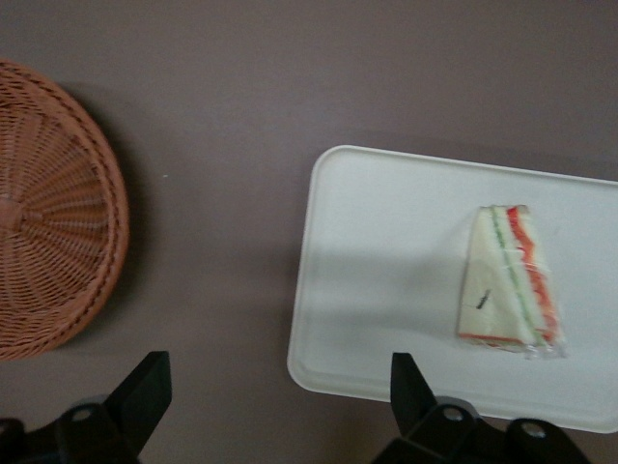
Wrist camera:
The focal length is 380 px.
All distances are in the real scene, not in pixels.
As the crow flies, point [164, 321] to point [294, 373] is 0.156 meters.
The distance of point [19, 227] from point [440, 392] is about 0.491 meters.
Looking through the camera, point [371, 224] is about 0.394 meters away.
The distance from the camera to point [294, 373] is 0.412 meters.
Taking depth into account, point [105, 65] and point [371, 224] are 0.322 meters apart.
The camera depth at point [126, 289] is 0.415 meters.
